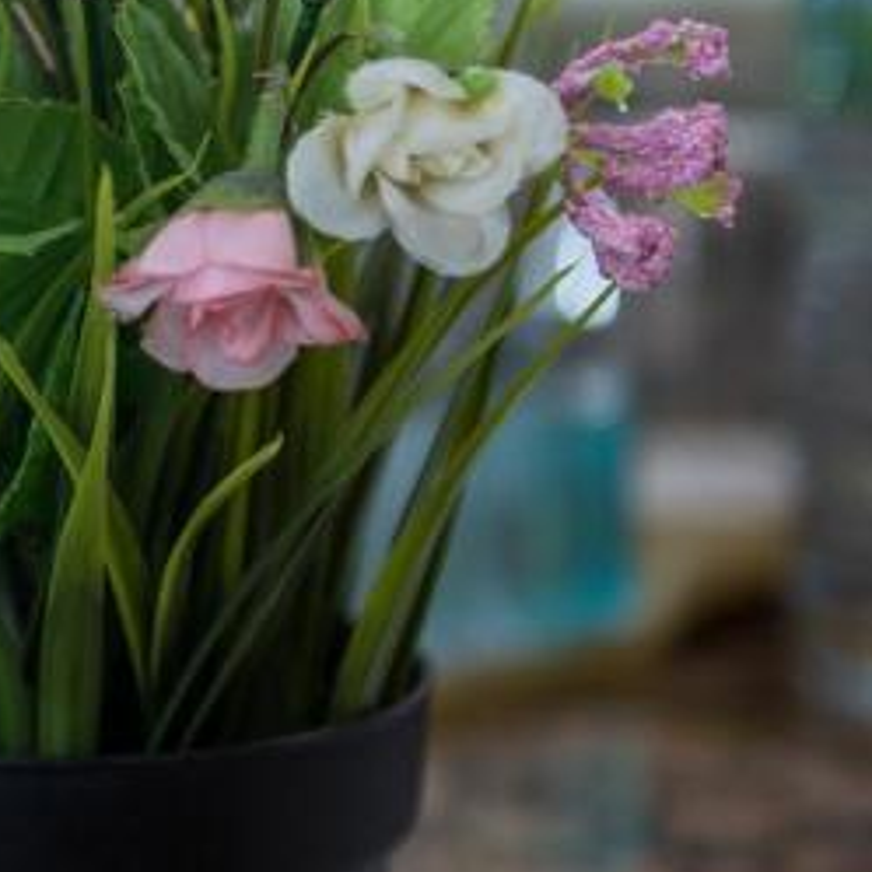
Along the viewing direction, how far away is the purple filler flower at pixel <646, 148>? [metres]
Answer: The range from the camera to the purple filler flower at pixel <646, 148> is 0.715 m.
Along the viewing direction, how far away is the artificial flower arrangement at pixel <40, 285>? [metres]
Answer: The range from the camera to the artificial flower arrangement at pixel <40, 285> is 0.741 m.
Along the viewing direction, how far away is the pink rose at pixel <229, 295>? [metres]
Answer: The range from the camera to the pink rose at pixel <229, 295> is 0.693 m.
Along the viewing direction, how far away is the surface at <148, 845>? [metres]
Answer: The range from the camera to the surface at <148, 845> is 0.752 m.
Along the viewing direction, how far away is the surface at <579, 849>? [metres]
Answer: The range from the camera to the surface at <579, 849> is 1.009 m.
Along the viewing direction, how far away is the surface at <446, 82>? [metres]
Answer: The range from the camera to the surface at <446, 82> is 0.699 m.
